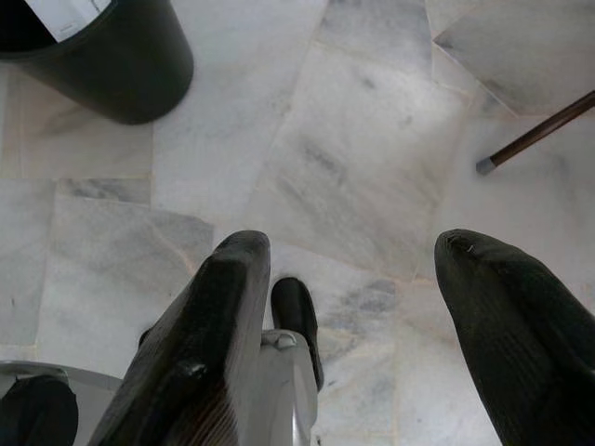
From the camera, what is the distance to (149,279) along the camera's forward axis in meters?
0.706

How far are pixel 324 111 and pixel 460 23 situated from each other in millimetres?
316

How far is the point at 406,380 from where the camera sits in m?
0.659

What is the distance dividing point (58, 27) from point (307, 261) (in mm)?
557

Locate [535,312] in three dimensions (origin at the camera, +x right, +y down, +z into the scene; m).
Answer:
(0.039, 0.015, 0.061)

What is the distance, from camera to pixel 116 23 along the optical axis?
478mm

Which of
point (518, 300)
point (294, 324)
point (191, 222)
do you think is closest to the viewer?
point (518, 300)

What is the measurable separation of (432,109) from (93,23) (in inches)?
22.31

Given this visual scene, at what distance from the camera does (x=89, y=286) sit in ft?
2.339

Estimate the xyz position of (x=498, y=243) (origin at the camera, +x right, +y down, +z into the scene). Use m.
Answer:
(0.045, 0.006, 0.083)

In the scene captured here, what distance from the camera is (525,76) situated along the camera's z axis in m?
0.713

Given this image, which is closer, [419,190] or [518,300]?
[518,300]

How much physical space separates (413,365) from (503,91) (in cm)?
53.7

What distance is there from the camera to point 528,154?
69.8 cm

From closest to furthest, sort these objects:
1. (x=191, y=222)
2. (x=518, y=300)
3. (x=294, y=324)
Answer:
(x=518, y=300)
(x=294, y=324)
(x=191, y=222)

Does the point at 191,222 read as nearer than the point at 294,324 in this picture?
No

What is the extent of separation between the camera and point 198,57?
750 mm

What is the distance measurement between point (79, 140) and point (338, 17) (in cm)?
57.3

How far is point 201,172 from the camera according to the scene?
2.370 ft

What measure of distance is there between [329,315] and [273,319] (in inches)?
3.96

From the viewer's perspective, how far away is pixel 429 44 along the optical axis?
72.5cm

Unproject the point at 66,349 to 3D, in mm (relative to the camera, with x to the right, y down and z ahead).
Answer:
(-431, 248, 703)

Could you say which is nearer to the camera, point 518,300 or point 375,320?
point 518,300
